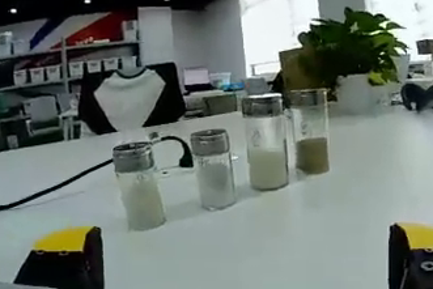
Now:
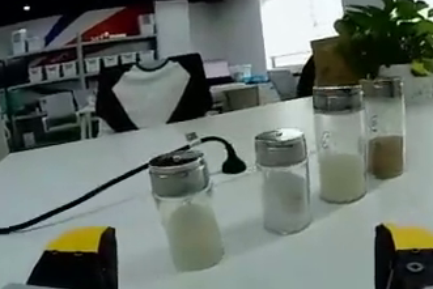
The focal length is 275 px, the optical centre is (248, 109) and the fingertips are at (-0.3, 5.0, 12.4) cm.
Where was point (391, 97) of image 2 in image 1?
[315, 105]
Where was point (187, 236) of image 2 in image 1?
[138, 205]
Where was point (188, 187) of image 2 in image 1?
[138, 166]
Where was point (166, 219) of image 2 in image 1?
[124, 194]
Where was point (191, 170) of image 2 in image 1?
[141, 153]
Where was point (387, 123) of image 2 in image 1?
[314, 127]
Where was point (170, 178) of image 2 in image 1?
[125, 158]
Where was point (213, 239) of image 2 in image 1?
[157, 210]
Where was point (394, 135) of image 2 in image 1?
[319, 137]
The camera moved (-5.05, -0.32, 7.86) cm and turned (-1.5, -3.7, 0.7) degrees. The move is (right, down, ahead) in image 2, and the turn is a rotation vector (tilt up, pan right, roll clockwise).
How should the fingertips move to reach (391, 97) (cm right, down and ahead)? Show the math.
Same point in image 1: (315, 105)
Lens distortion: too large to triangulate
Depth ≈ 29.0 cm
Right of the camera ≈ 16.7 cm
Down from the camera ≈ -1.4 cm
Offset = (right, down, depth) - fingertips = (16.7, -1.4, 29.0) - (-0.3, 5.0, 12.4) = (17.0, -6.4, 16.6) cm
Would closing now pinch that exact spot? no
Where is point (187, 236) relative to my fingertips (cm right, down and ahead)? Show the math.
Same point in image 1: (138, 205)
Lens distortion: large, but it has little effect on this depth
With the camera's turn undone = (138, 205) rotated by (1.5, 3.7, -0.7) degrees = (160, 196)
Disparity in y = 196 - 236 = -40 px
Pixels from centre = 196 - 109 = 87 px
Depth = (focal length * move down - pixels from centre * move ahead) / disparity = (275 * (-0.32) - 87 * 7.86) / (-40) = (-88 - 683.82) / (-40) = -771.82 / (-40) = 19.3 cm
Right of the camera ≈ -4.7 cm
Down from the camera ≈ 9.8 cm
Offset = (right, down, depth) - fingertips = (-4.7, 9.8, 19.3) - (-0.3, 5.0, 12.4) = (-4.4, 4.8, 6.9) cm
Would closing now pinch that exact spot? no
